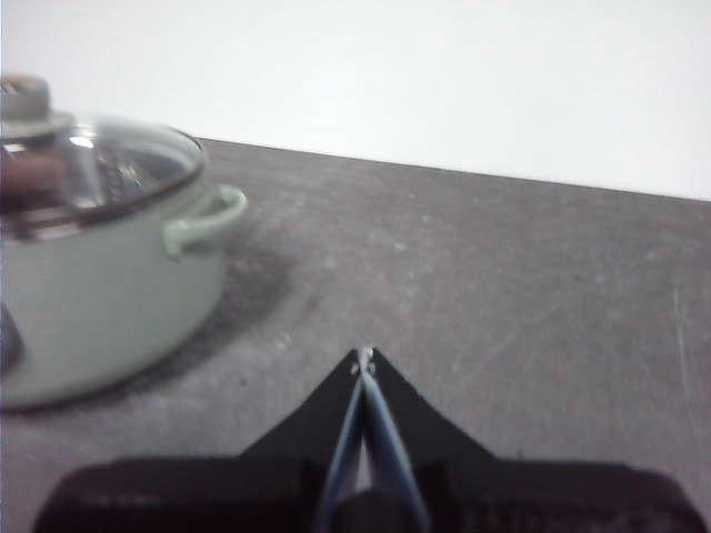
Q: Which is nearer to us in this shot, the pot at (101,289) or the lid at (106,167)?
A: the pot
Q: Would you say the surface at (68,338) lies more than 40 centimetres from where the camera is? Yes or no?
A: no
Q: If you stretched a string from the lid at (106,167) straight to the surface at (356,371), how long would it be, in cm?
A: around 41.3 centimetres
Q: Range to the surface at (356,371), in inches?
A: around 4.4 inches
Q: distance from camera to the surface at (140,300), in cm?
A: around 32.1 centimetres
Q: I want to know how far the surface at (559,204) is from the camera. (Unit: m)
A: around 0.670 metres
